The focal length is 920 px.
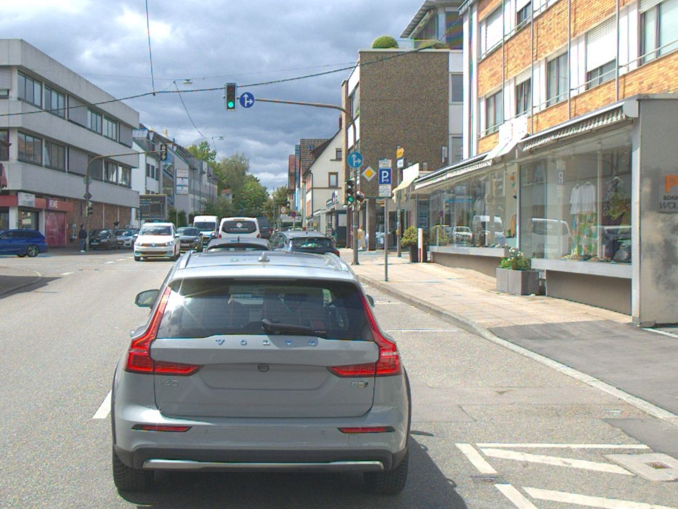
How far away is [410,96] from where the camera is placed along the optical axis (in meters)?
52.6

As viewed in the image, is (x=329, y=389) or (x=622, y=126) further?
(x=622, y=126)

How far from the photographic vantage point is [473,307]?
704 inches

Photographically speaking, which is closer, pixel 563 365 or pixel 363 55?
pixel 563 365

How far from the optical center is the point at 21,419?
782 centimetres

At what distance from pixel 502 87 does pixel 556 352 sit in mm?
21959

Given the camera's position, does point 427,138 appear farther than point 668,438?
Yes

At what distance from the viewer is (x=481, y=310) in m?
17.2

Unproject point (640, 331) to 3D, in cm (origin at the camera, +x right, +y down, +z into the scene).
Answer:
(447, 109, 1402)

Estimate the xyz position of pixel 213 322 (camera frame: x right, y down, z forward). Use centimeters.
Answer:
(-75, 39, 544)

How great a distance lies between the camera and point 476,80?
35936mm

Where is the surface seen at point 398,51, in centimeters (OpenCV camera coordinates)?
(334, -1096, 5241)

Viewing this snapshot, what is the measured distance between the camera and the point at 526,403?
30.3 ft

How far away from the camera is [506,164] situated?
22.6m

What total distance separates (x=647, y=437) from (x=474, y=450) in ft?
5.17

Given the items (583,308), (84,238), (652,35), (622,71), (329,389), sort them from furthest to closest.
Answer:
1. (84,238)
2. (622,71)
3. (652,35)
4. (583,308)
5. (329,389)

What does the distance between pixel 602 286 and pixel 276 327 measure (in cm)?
1164

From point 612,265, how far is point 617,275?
0.56 meters

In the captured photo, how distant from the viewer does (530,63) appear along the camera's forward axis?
95.6 ft

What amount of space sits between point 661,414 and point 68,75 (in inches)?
2409

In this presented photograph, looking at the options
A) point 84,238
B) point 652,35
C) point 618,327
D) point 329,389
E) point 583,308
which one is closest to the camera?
point 329,389

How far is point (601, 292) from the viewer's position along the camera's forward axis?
56.7 ft

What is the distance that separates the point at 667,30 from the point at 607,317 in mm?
7906
